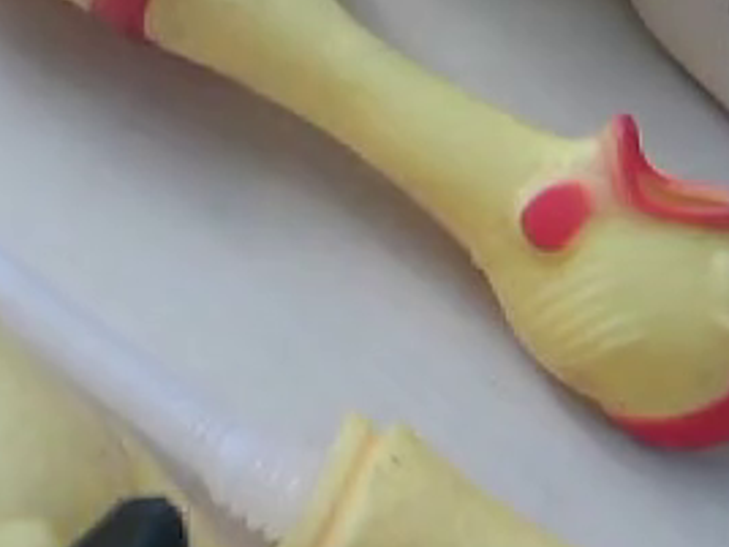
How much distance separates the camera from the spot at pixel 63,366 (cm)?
27.6 centimeters.
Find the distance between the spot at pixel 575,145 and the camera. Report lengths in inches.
10.7 inches.
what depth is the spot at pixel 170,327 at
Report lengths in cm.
28.6 centimeters.
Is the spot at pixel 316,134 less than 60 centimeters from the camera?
Yes.
